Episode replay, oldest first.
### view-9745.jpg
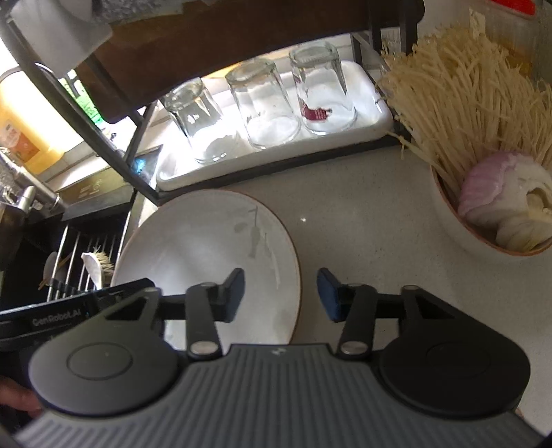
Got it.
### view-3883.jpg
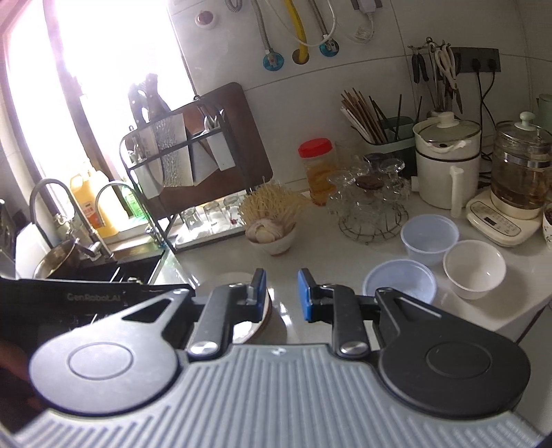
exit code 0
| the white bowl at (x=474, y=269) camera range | 13.8 inches |
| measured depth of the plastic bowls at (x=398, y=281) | 15.6 inches |
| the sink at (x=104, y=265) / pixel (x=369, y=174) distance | 38.7 inches |
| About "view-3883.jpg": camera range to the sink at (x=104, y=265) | 32.4 inches |
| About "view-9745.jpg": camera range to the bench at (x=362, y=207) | 8.5 inches |
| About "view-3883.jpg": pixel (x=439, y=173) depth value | 19.0 inches |
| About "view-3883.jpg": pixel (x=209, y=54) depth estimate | 23.4 inches |
